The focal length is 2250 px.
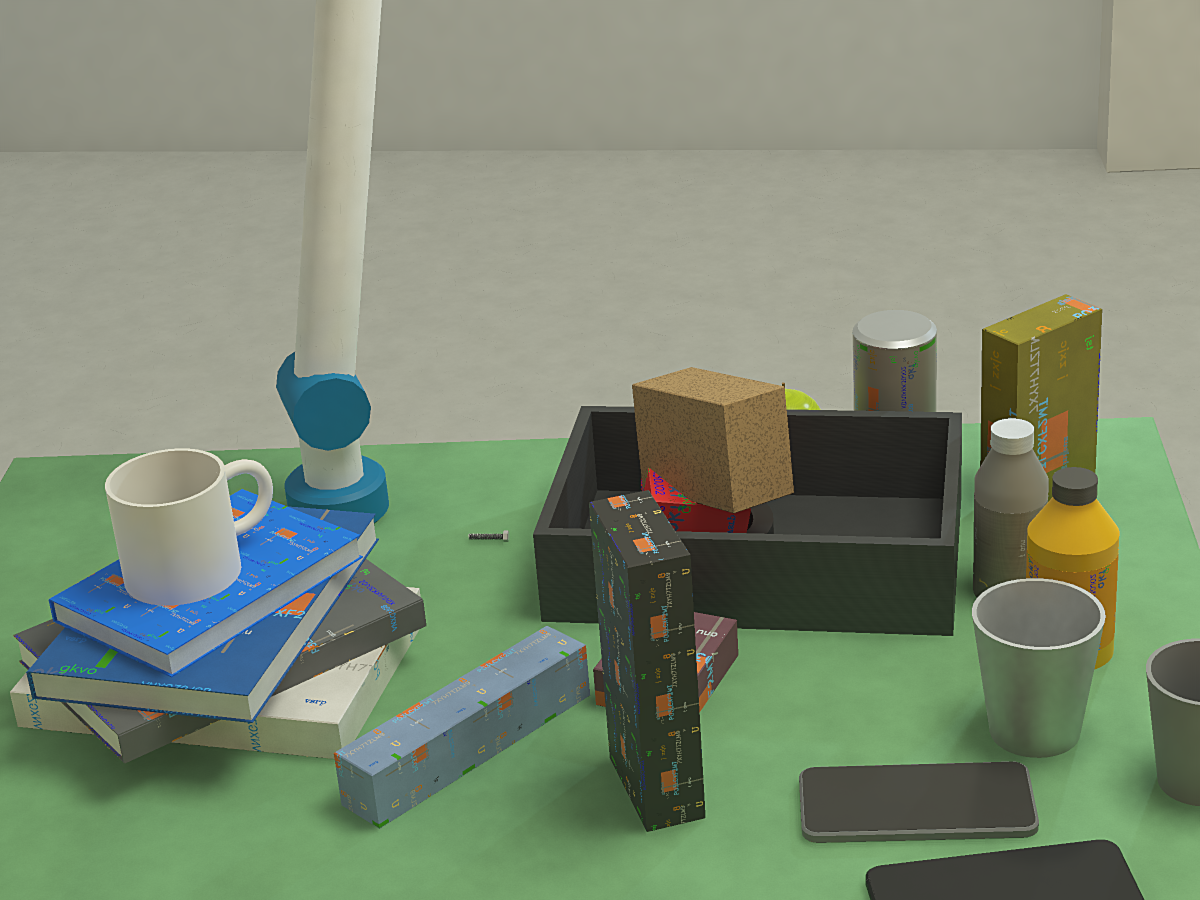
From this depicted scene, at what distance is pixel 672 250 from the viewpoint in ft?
14.773

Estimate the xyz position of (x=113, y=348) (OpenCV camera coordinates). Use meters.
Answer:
(-0.927, -0.193, 4.276)

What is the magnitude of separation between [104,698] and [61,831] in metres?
0.091

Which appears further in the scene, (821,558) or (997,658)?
(821,558)

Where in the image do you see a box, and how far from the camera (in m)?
(1046,380), 1.693 m

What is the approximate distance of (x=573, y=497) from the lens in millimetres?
1716

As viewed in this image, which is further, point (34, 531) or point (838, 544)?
point (34, 531)

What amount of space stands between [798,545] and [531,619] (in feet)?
0.695

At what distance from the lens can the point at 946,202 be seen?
4623 mm

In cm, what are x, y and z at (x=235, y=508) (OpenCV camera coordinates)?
(-26.6, 4.3, 164.0)

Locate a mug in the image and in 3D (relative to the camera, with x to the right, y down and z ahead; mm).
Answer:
[180,532], at (-281, 55, 1503)

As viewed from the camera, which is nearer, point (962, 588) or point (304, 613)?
point (304, 613)

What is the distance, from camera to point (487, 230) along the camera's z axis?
4660mm

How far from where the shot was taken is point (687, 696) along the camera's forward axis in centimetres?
138.8

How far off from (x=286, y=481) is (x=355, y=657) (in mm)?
272

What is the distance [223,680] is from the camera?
1.476m

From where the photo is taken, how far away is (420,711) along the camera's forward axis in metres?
1.487

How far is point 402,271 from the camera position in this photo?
450.3cm

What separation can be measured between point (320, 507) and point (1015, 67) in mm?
3309
